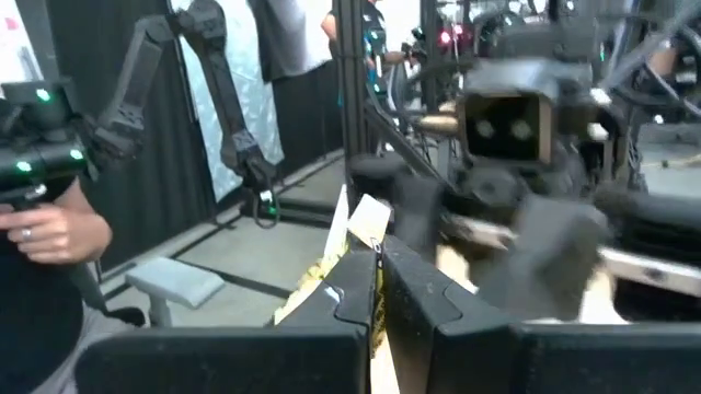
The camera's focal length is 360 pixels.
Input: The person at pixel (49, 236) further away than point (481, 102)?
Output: yes
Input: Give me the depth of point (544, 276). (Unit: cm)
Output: It's about 14.4 centimetres away.
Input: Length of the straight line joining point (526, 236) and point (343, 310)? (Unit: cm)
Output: My estimate is 11.5 centimetres.
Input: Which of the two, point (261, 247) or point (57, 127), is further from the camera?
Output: It's point (261, 247).
